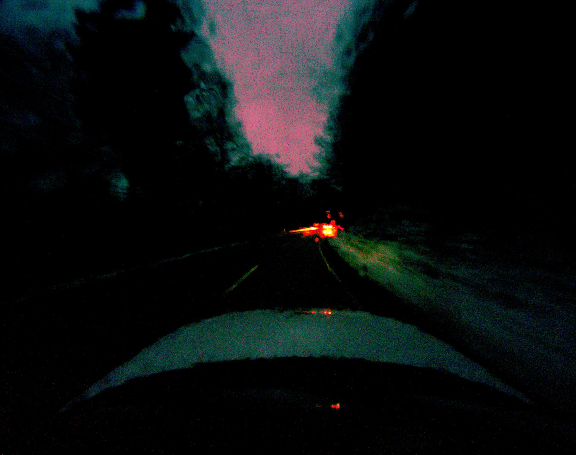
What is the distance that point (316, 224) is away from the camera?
7158cm

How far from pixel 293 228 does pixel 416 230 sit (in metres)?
45.2

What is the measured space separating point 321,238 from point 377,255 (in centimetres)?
1559

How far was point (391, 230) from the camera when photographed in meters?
9.67

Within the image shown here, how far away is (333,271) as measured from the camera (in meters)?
7.33

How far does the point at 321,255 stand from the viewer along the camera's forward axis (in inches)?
446

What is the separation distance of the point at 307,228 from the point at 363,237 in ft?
157

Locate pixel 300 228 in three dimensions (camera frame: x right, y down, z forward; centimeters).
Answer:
(227, 62, 5900)

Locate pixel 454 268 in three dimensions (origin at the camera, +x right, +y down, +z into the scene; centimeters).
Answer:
(412, 105, 545)

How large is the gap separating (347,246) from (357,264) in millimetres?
7491

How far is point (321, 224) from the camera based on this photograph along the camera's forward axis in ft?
200

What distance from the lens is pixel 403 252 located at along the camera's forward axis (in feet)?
25.2

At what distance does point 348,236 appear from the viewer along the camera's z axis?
59.1 ft

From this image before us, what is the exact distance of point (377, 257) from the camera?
895cm

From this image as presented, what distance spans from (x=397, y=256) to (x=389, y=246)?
1318 millimetres

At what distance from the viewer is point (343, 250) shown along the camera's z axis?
12916 mm

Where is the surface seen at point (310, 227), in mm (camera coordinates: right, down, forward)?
(5396, 267, 64150)
